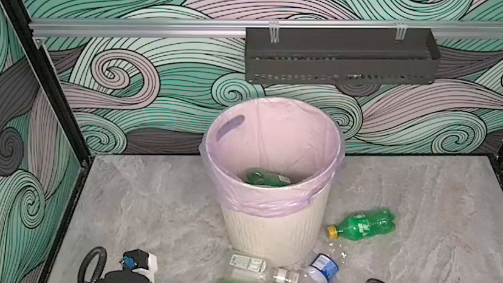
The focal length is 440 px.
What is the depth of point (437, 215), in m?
1.109
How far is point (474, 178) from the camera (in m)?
1.190
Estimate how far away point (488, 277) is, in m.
0.995
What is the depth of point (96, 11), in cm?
96.2
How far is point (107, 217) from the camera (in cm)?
109.4
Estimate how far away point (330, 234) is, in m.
1.029
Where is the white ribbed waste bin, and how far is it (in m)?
(287, 238), 0.915 m
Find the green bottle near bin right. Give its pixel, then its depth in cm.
(379, 222), 103.3 cm
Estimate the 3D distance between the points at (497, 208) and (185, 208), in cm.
79.5
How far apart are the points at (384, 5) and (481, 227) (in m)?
0.575
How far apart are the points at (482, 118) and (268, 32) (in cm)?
63.6
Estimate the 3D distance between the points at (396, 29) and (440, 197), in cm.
44.4
